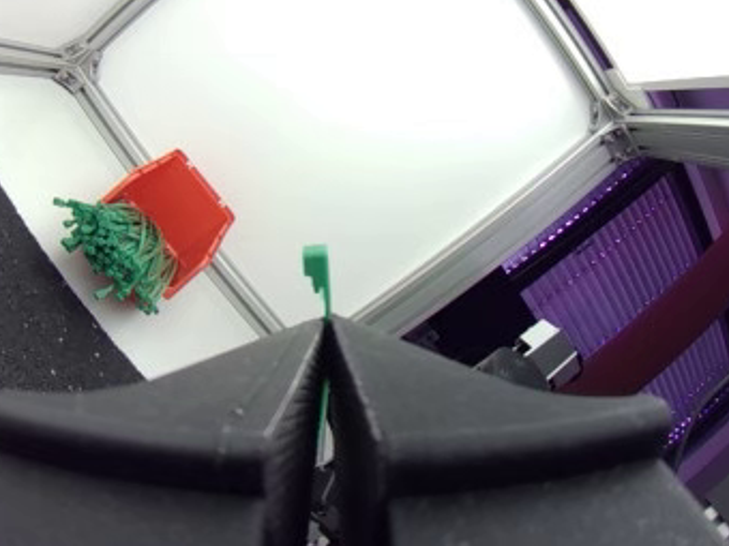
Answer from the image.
<question>Could you estimate how far the surface at (579, 305) is from the camera (inches)?</question>
<answer>Around 110.8 inches.</answer>
<question>Is the gap between the camera and the surface at (344, 13) smaller than 40 inches? True or false?</question>
<answer>True.</answer>
<question>whats closer to the camera the surface at (140, 542) or the surface at (352, 236)</question>
<answer>The surface at (140, 542).</answer>
